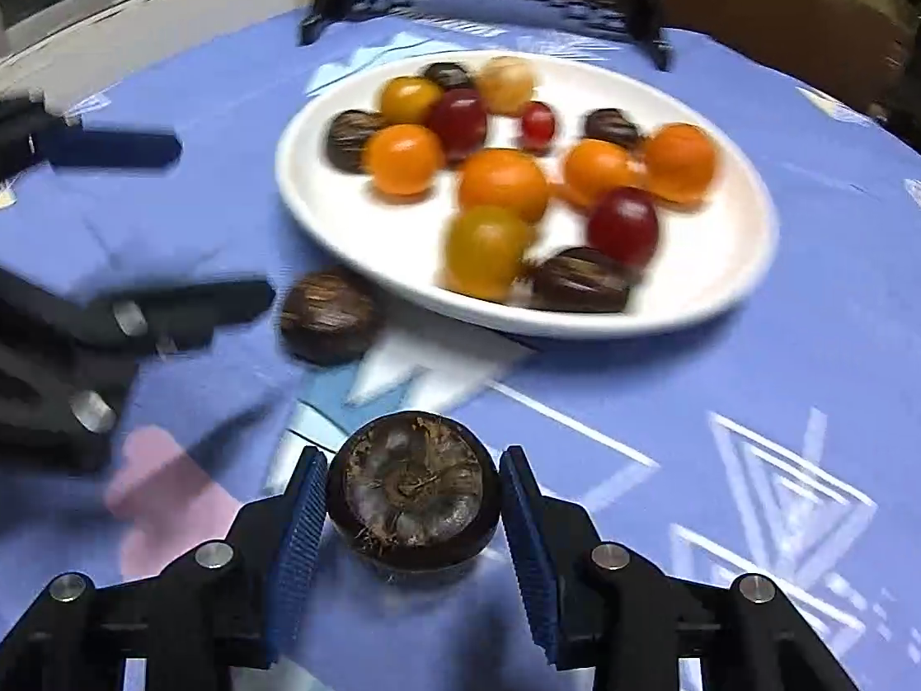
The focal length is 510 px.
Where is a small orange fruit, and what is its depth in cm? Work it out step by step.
Position in the image: (404, 155)
Opposite edges: (373, 179), (437, 137)
Span in the image = √((437 − 373)² + (179 − 137)²) = 77 px
Real span ≈ 3.7 cm
Depth = focal length × real span ÷ span in the image = 510 × 3.7 ÷ 77 = 24.5 cm
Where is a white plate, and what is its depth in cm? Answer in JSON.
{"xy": [716, 251], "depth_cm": 21.2}
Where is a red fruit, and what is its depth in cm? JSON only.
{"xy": [619, 229], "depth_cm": 18.9}
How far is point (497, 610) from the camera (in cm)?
13.1
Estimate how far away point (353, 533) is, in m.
0.107
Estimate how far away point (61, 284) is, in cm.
22.7
